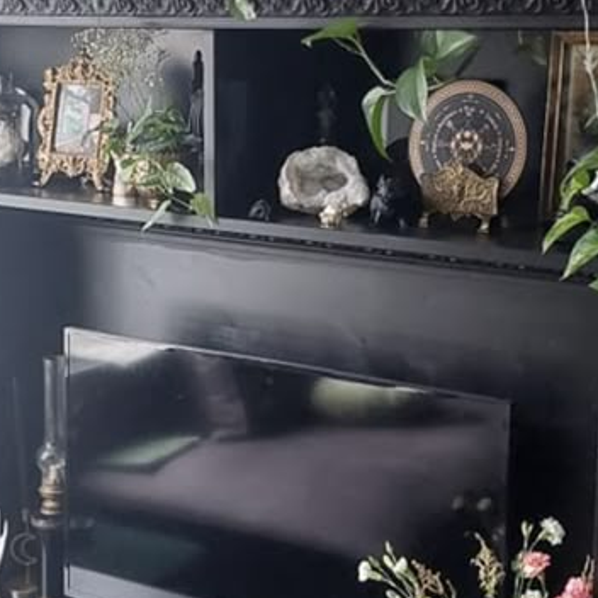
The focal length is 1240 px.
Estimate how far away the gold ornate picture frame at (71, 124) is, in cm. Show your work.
Edge pixels: (82, 56), (70, 180)
Actual span ≈ 22.6 cm
Span in the image = √((82 - 70)² + (180 - 56)²) = 125 px
Distance from the camera = focal length · actual span / span in the image = 1240 · 22.6 / 125 = 224.2 cm
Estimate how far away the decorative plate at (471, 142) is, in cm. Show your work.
Edge pixels: (409, 139), (528, 138)
Actual span ≈ 18.3 cm
Span in the image = √((528 - 409)² + (139 - 138)²) = 119 px
Distance from the camera = focal length · actual span / span in the image = 1240 · 18.3 / 119 = 190.7 cm
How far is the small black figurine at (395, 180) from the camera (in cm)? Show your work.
Edge pixels: (392, 143), (409, 228)
Actual span ≈ 13.2 cm
Span in the image = √((409 - 392)² + (228 - 143)²) = 87 px
Distance from the camera = focal length · actual span / span in the image = 1240 · 13.2 / 87 = 188.1 cm
